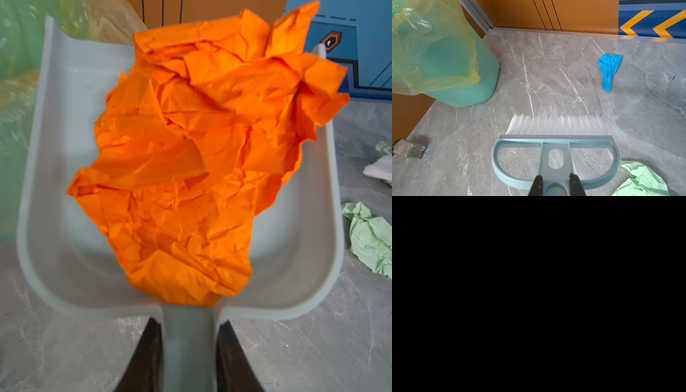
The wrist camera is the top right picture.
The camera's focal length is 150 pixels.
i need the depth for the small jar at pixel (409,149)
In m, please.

About 0.445 m from the camera.

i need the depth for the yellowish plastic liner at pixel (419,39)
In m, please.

About 0.253 m from the camera.

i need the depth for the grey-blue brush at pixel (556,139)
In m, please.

About 0.117 m from the camera.

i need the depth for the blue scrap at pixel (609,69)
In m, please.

About 0.369 m from the camera.

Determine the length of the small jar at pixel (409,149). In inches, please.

4.1 in end to end.

